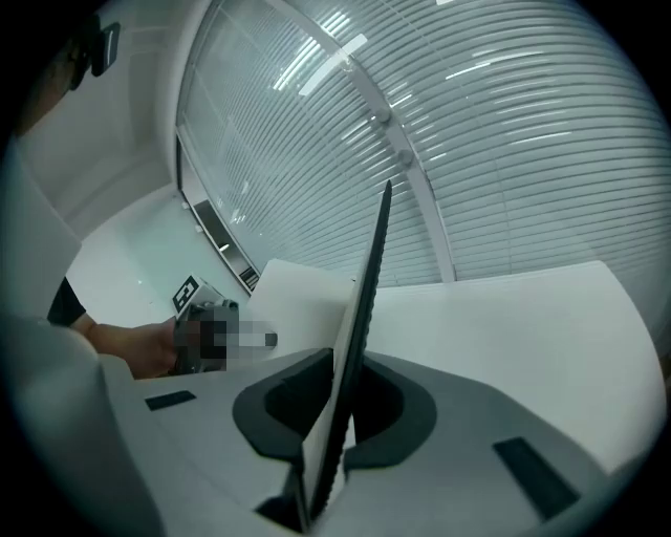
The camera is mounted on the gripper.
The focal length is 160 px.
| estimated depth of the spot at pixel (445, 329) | 28 cm |
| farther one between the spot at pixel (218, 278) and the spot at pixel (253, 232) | the spot at pixel (218, 278) |
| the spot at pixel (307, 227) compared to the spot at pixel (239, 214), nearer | the spot at pixel (307, 227) |
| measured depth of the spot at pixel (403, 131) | 25 cm |
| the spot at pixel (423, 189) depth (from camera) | 29 cm |
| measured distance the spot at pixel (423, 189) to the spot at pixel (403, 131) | 13 cm |
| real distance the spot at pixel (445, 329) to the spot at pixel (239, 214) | 109 cm |
